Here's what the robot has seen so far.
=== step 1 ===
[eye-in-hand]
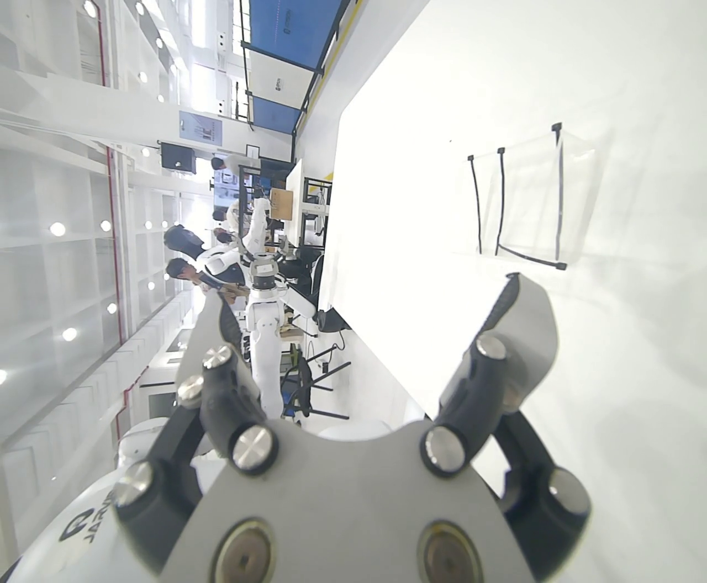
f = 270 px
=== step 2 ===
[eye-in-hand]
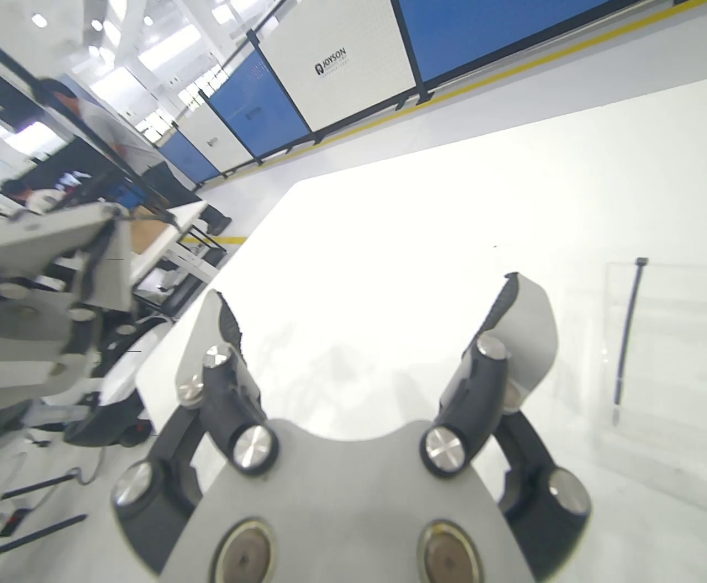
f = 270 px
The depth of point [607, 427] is 0.147 m.
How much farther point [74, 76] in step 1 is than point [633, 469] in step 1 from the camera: 3.424 m.
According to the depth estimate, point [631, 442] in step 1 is 0.159 m from the camera.
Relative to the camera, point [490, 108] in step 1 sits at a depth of 0.268 m.
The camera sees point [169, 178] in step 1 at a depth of 4.781 m.
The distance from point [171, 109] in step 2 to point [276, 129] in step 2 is 2.840 m.
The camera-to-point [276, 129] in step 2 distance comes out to 2.888 m.
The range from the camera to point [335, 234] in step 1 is 0.763 m.
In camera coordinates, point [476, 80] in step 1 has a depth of 0.285 m.
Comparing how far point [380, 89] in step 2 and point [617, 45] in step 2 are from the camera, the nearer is point [617, 45] in step 2.
